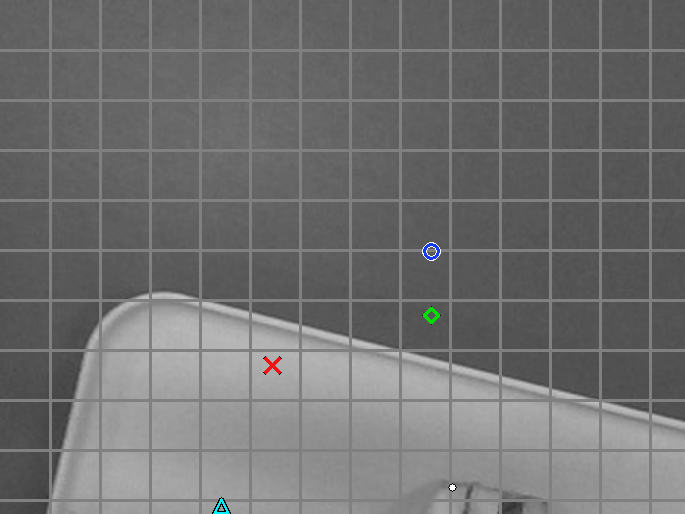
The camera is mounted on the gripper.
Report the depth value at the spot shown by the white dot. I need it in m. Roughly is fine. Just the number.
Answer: 0.35
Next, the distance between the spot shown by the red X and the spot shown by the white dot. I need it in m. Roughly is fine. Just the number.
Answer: 0.09
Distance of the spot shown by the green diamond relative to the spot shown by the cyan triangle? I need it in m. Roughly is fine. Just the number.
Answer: 0.12
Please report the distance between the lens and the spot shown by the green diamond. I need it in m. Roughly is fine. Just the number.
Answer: 0.36
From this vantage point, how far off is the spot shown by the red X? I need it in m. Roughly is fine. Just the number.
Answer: 0.35
